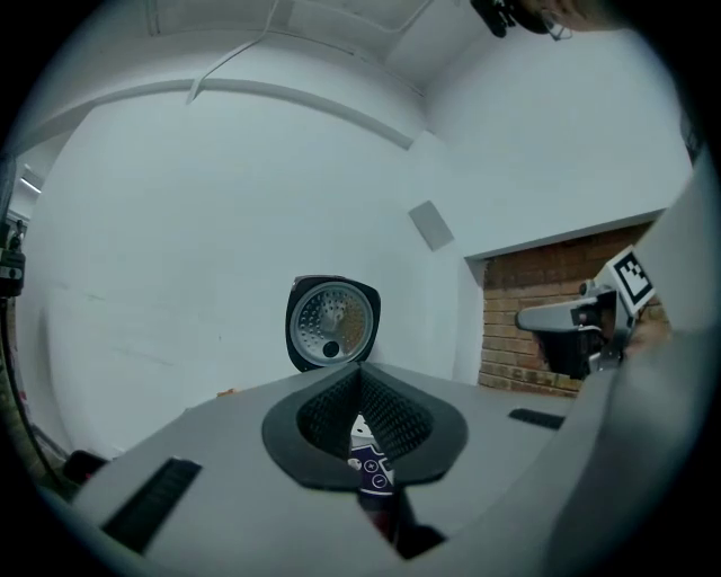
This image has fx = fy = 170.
(1) Compare pixel (456, 372) with pixel (339, 283): which one is closer to the camera? Reply in plain English.
Solution: Pixel (339, 283), I think.
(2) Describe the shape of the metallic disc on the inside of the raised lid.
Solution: The metallic disc is round.
(3) Let me know the depth of pixel (481, 210). A rough figure will do. Reply in plain English.
Solution: That's 25 inches.
(4) Camera-to-lid @ (332, 323) range? A rough figure will do. Reply in plain English.
Solution: It's about 18 inches away.
(5) Pixel (461, 318) or pixel (241, 276), farther from camera? Reply in plain English.
Solution: Farther: pixel (461, 318)
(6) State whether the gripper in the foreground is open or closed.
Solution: Closed or nearly closed, with its fingertips together
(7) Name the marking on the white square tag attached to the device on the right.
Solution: A black-and-white blocky fiducial pattern
